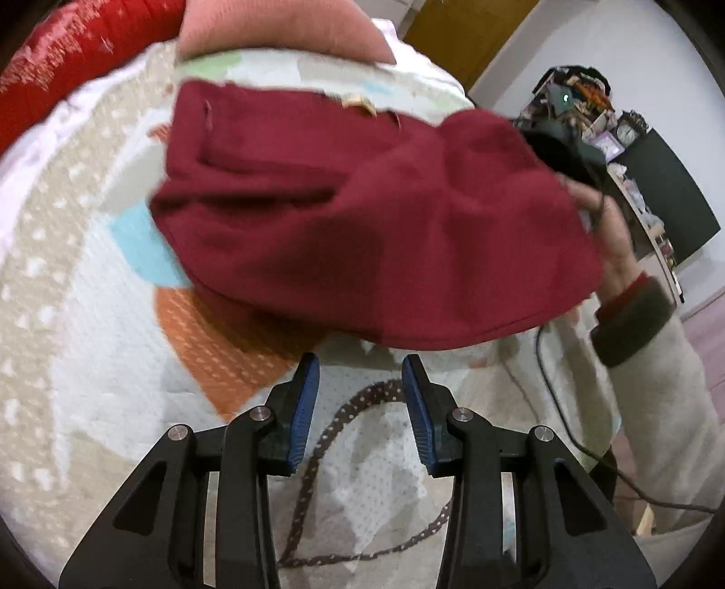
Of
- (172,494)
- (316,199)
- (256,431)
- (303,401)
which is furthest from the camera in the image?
(316,199)

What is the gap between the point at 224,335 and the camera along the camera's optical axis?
126 mm

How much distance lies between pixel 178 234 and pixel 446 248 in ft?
0.49

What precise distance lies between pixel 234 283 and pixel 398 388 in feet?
0.34

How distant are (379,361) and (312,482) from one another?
7.5 centimetres

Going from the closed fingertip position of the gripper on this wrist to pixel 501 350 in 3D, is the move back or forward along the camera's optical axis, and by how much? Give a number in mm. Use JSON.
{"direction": "forward", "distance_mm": 63}

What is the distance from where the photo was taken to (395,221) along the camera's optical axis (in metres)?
0.13

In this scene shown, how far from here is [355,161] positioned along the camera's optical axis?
19.0cm

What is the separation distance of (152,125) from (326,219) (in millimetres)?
228

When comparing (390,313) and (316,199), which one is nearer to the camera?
(390,313)

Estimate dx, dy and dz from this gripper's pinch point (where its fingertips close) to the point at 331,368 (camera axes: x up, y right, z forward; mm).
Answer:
(-2, -14, 11)

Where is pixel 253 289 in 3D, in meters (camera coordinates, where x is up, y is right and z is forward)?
(0.004, -0.049, 0.123)

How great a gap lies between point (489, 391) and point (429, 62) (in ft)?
3.20

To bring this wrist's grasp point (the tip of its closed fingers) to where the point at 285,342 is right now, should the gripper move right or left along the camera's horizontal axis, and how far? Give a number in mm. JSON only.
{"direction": "left", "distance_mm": 38}

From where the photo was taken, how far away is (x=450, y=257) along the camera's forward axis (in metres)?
0.14

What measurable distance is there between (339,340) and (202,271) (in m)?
0.08

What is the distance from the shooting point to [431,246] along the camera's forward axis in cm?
14.2

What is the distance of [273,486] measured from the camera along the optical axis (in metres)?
0.10

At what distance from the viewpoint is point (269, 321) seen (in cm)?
13.9

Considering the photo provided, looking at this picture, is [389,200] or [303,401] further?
[389,200]

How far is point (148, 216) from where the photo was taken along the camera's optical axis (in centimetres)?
13.9

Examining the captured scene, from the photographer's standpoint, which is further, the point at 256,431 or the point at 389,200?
the point at 389,200

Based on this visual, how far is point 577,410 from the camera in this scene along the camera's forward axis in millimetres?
205

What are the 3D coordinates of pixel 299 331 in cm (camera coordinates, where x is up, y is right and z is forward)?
(-1.8, -3.2, 14.3)

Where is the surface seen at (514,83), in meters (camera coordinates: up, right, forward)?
(2.029, 1.466, 1.744)

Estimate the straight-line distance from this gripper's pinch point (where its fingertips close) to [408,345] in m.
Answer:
0.03

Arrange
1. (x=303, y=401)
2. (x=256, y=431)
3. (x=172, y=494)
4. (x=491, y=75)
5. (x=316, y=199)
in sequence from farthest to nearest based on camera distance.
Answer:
(x=491, y=75) → (x=316, y=199) → (x=303, y=401) → (x=256, y=431) → (x=172, y=494)
